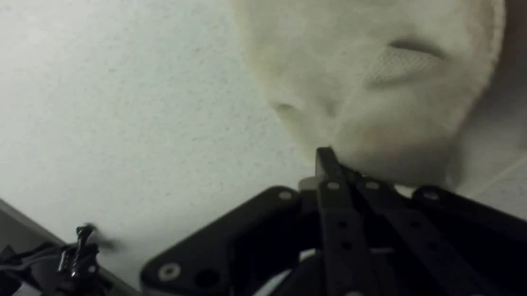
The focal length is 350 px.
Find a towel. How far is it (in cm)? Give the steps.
Location: (371, 29)
Edge pixels: (251, 70), (494, 70)
Span in the image = 494 - 251 = 243 px
Actual span ≈ 12.2 cm
Depth = focal length * actual span / span in the image = 350 * 12.2 / 243 = 17.6 cm
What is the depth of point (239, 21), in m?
0.19
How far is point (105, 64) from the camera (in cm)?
24.6
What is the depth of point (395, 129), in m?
0.17
